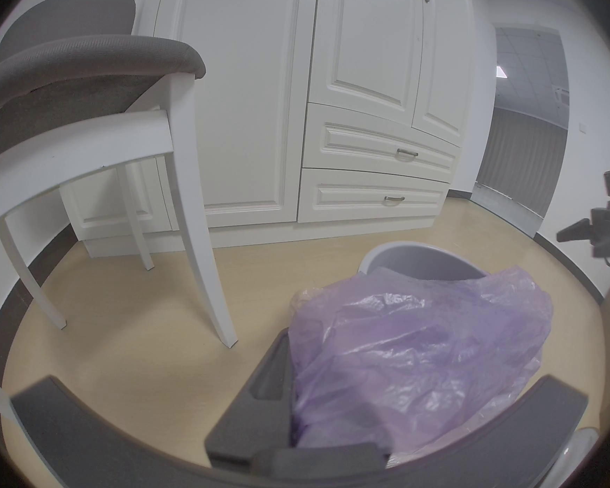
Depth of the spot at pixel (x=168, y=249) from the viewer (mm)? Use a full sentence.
The spot at pixel (x=168, y=249) lies at roughly 511 mm from the camera.
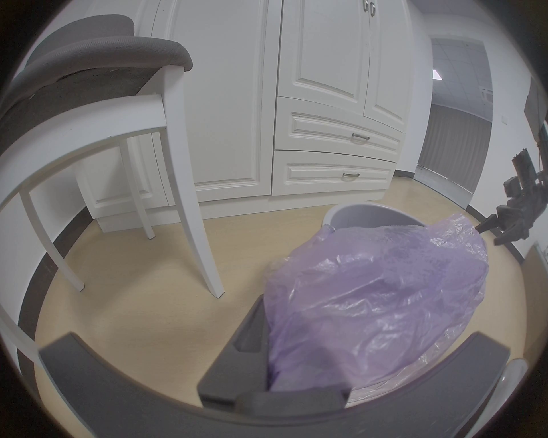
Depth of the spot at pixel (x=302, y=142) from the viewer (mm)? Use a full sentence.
The spot at pixel (x=302, y=142) lies at roughly 501 mm from the camera.
